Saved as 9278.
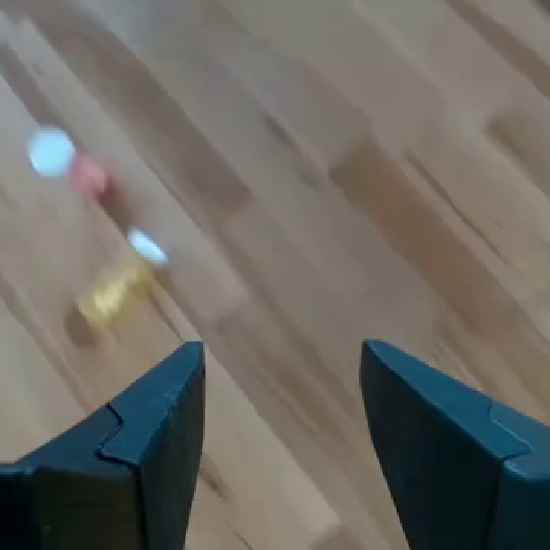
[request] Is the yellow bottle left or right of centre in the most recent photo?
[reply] left
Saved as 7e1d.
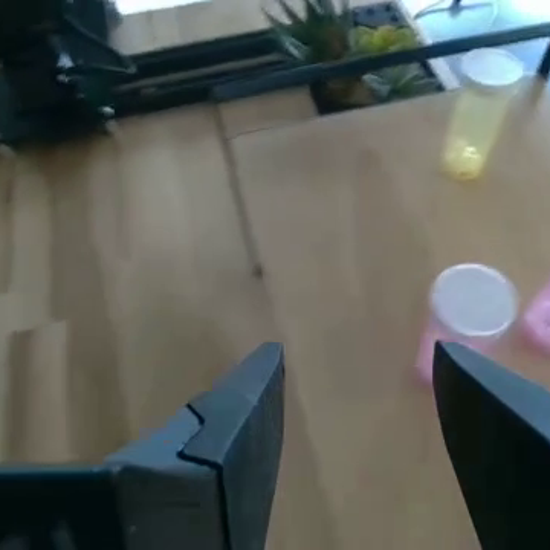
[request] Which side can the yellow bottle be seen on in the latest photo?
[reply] right
